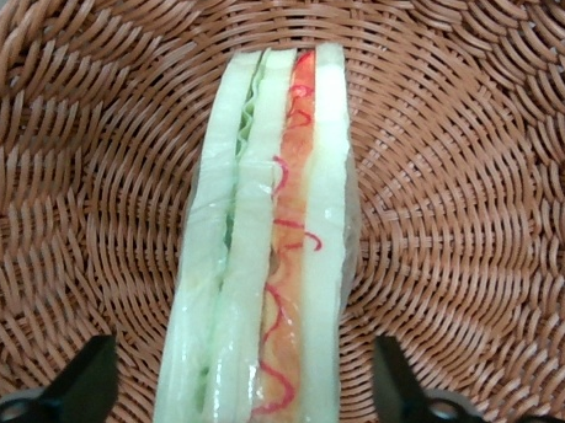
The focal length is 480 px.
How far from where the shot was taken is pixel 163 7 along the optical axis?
19.3 cm

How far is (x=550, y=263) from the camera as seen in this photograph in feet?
0.726

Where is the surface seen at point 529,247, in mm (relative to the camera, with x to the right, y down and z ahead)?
(117, 17, 225)

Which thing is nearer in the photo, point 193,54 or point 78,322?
point 193,54

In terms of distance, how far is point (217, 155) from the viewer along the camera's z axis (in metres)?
0.162

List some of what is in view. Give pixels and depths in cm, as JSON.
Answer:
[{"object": "round brown basket", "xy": [528, 176], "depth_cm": 21.5}, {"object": "sandwich", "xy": [264, 261], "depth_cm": 14.0}]

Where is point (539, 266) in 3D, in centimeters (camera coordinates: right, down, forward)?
(12.3, 2.6, 22.7)

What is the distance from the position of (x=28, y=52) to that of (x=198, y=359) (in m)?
0.134

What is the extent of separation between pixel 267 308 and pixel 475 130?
134 mm

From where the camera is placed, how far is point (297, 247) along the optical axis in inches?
5.61

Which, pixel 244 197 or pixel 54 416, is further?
pixel 244 197

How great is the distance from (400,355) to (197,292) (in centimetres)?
6.0

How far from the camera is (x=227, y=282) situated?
0.449 feet

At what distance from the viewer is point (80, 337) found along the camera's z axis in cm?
23.3

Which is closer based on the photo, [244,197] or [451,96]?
[244,197]

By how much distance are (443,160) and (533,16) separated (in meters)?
0.067

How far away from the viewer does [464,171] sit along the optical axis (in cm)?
21.5

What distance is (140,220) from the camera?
23.1 centimetres
